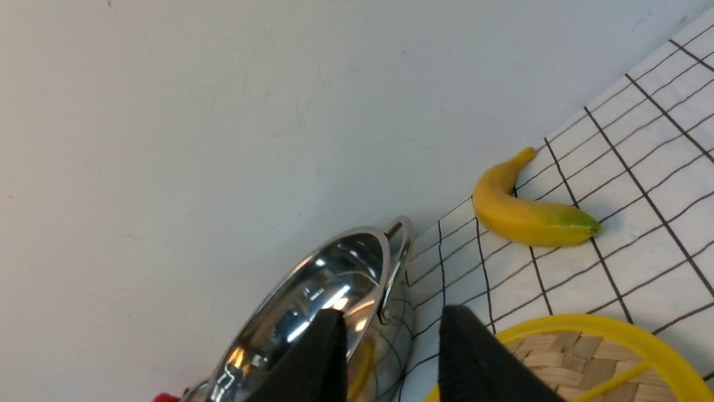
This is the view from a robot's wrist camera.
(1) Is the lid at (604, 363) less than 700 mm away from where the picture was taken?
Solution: Yes.
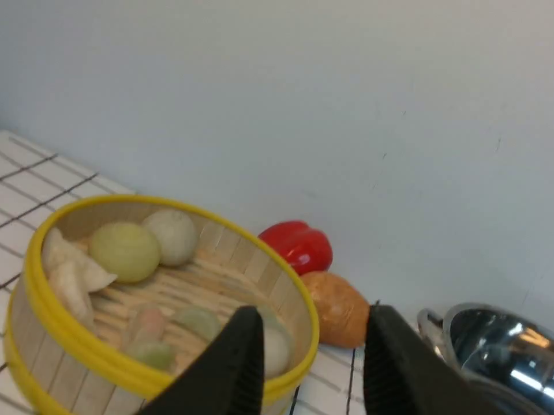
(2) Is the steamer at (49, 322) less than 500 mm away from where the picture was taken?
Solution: Yes.
